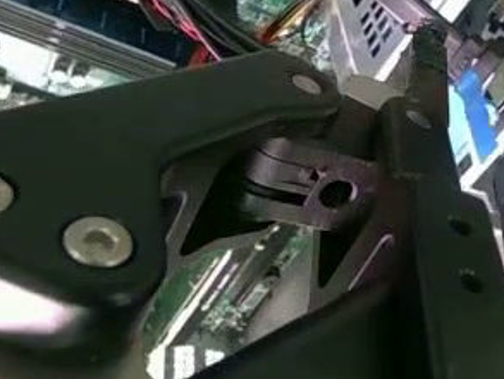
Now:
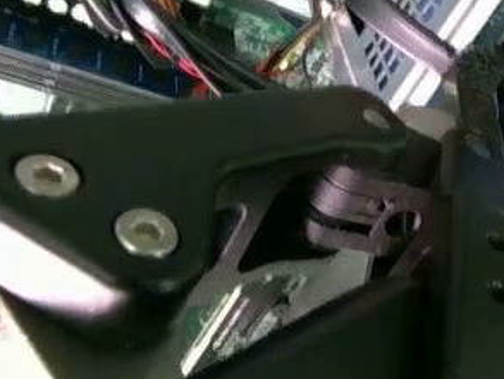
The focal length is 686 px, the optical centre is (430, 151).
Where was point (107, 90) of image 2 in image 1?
[109, 50]
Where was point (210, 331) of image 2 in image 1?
[199, 294]
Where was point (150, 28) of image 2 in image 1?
out of view
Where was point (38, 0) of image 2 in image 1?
out of view
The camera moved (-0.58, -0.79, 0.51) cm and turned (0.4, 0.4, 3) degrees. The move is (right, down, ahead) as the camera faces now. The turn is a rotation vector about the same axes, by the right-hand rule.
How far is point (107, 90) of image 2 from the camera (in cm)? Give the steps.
In image 1: (109, 50)
Lens distortion: small
Corrected for the turn = (109, 50) rotated by (-0.4, -0.4, -3) degrees = (99, 72)
Disparity in y = 72 − 90 = -18 px
Pixels from centre = 72 − 151 = -79 px
Depth = (focal length × move down − pixels from centre × move ahead) ÷ disparity = (686 × (-0.79) − (-79) × 0.51) ÷ (-18) = (-541.94 − (-40.29)) ÷ (-18) = -501.65 ÷ (-18) = 27.9 cm
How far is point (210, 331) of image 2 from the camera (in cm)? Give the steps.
In image 1: (199, 294)
Lens distortion: small
Corrected for the turn = (199, 294) rotated by (-0.4, -0.4, -3) degrees = (201, 311)
Disparity in y = 311 − 331 = -20 px
Pixels from centre = 311 − 151 = 160 px
Depth = (focal length × move down − pixels from centre × move ahead) ÷ disparity = (686 × (-0.79) − 160 × 0.51) ÷ (-20) = (-541.94 − 81.6) ÷ (-20) = -623.54 ÷ (-20) = 31.2 cm
